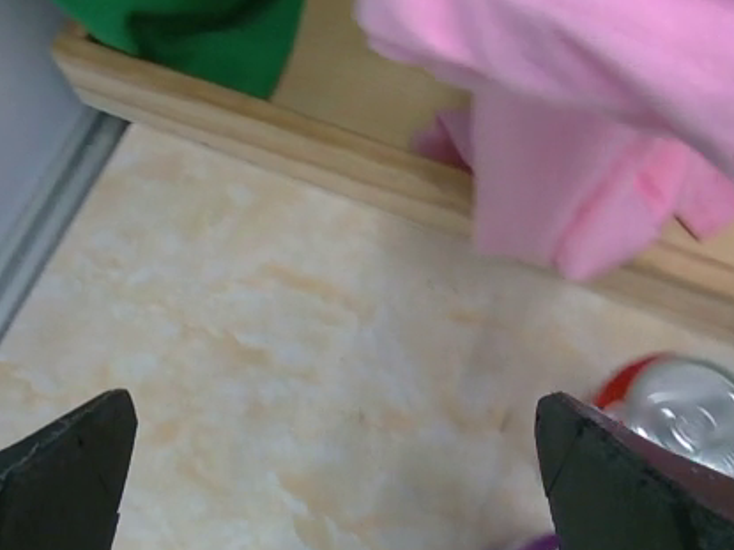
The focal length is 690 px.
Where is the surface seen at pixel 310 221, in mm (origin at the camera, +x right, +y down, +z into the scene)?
(-35, -32, 422)

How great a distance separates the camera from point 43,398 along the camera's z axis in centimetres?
37.9

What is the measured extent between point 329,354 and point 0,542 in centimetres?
30.4

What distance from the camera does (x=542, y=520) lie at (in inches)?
13.95

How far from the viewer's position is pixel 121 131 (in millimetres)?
457

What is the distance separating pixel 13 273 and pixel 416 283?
0.815 feet

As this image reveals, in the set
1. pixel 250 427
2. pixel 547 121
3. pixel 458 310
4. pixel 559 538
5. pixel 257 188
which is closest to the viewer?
pixel 559 538

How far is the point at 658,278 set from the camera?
0.36m

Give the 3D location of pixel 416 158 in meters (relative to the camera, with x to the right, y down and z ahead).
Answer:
(0.026, -0.063, 0.383)

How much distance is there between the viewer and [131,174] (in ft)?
1.43

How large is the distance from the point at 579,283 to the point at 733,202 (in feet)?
0.33

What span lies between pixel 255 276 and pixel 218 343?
0.151ft

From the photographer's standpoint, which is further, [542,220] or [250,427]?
[250,427]

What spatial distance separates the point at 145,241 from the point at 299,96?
0.14 metres

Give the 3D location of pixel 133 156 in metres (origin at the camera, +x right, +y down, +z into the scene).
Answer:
(-0.150, -0.076, 0.441)

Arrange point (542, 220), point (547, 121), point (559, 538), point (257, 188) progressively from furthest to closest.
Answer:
point (257, 188)
point (542, 220)
point (547, 121)
point (559, 538)

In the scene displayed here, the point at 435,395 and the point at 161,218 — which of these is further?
the point at 161,218

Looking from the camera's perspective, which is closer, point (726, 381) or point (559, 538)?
point (559, 538)

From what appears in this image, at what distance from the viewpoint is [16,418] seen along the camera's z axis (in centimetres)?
37.5

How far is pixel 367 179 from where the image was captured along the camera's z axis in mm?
400

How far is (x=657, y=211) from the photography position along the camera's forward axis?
1.226ft

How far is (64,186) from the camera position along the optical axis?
44.2 cm

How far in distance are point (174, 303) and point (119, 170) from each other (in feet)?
0.33
